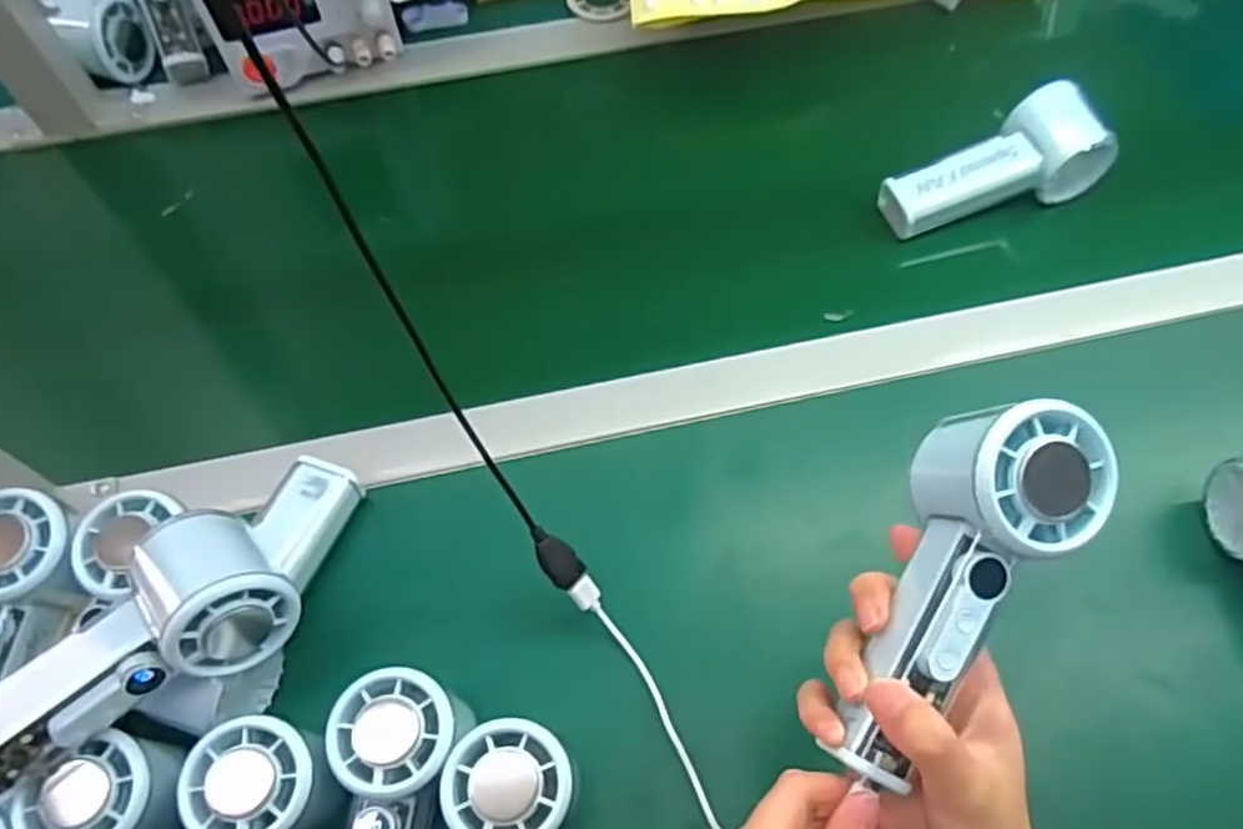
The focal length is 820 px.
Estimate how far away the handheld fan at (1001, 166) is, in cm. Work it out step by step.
Opposite edges: (898, 238), (1100, 118)
Real span ≈ 15.8 cm
Apparent span = √((1100 - 898)² + (238 - 118)²) = 235 px
Distance from the camera = focal length · real span / apparent span = 820 · 15.8 / 235 = 55.1 cm
